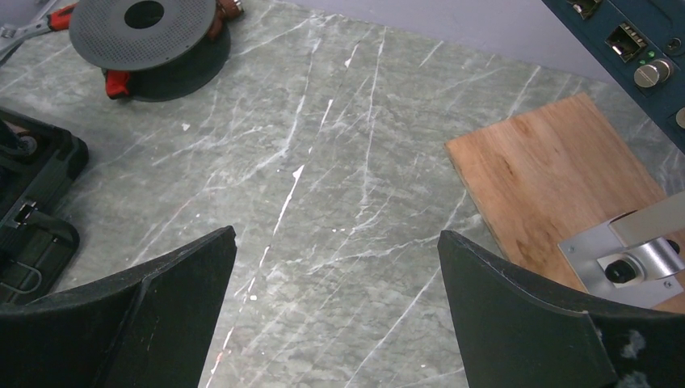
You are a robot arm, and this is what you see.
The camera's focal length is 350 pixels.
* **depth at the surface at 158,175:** 0.46 metres
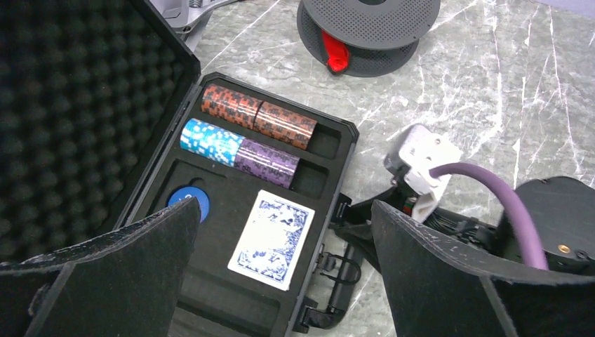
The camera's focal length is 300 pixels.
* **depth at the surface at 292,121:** 0.36 metres
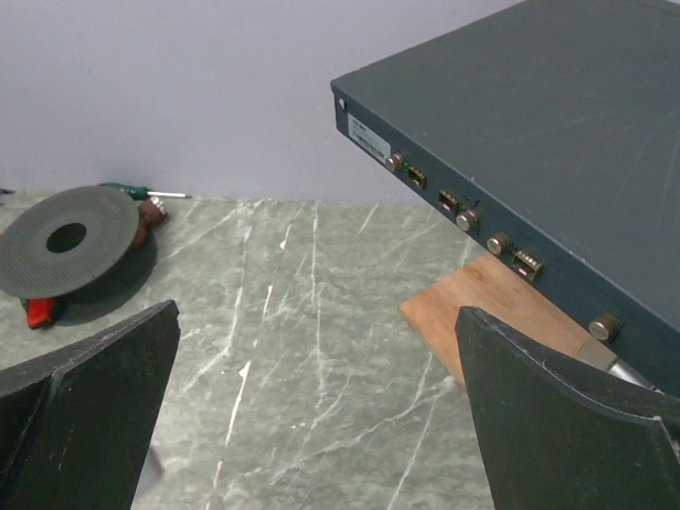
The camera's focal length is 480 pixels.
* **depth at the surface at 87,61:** 0.62 metres
